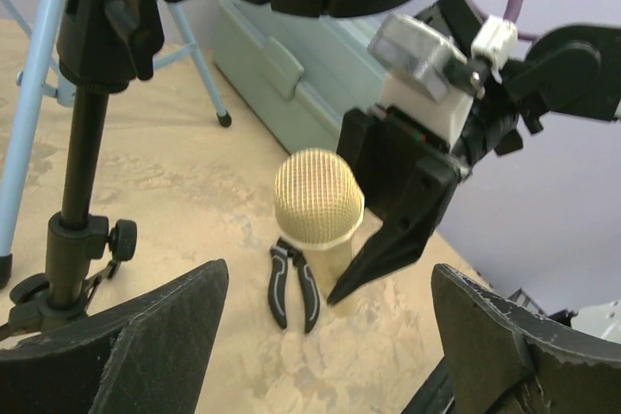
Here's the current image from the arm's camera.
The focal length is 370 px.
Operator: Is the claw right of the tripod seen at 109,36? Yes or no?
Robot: Yes.
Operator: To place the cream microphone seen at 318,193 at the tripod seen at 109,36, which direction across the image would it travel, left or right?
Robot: Left.
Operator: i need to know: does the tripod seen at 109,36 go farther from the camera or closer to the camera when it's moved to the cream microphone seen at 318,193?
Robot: Farther.
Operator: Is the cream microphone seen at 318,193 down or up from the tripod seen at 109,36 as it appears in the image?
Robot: Down.
